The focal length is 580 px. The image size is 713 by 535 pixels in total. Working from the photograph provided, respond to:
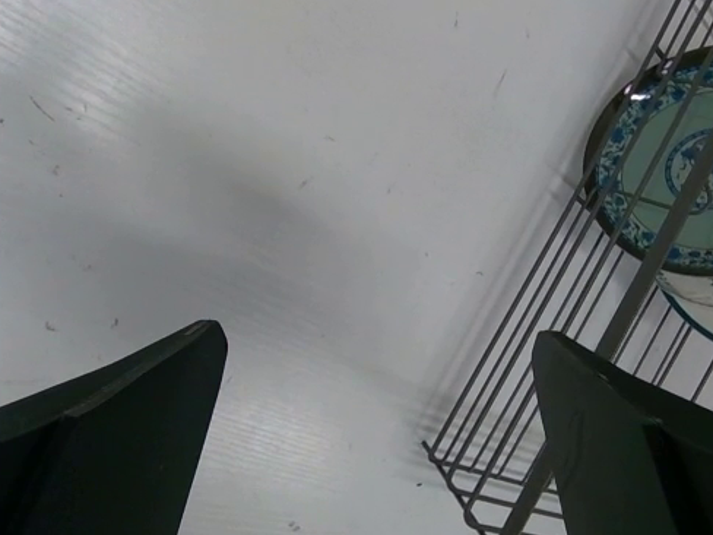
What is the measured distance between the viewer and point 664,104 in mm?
358

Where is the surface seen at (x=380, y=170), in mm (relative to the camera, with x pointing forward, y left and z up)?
(313, -13, 53)

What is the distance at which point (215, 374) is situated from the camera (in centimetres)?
15.2

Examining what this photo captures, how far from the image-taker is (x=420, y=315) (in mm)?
353

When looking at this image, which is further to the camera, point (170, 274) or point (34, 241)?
point (170, 274)

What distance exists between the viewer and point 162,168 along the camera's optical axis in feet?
0.860

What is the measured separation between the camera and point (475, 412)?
1.319 ft

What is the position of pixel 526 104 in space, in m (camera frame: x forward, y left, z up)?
(0.345, -0.104, 0.100)

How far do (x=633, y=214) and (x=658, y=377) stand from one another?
8.77 inches

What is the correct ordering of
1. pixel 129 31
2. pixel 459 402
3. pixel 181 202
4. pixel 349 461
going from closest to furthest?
pixel 129 31 → pixel 181 202 → pixel 349 461 → pixel 459 402

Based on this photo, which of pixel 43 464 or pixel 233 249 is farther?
pixel 233 249

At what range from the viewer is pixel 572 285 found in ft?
1.335

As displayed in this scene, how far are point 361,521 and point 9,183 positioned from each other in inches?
11.23

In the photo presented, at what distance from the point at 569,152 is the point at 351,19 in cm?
17.6

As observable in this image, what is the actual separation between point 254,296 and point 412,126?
4.90 inches

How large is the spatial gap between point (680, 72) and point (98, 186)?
0.344 meters

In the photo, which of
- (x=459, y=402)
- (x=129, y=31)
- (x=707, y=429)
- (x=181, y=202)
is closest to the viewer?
(x=707, y=429)

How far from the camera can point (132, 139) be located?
0.253 meters

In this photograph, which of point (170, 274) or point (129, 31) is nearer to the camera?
point (129, 31)

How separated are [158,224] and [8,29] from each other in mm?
92

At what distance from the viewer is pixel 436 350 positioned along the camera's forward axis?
368 mm

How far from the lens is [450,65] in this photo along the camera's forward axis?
12.33 inches

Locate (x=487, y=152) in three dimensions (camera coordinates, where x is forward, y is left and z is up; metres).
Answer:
(0.342, -0.079, 0.069)
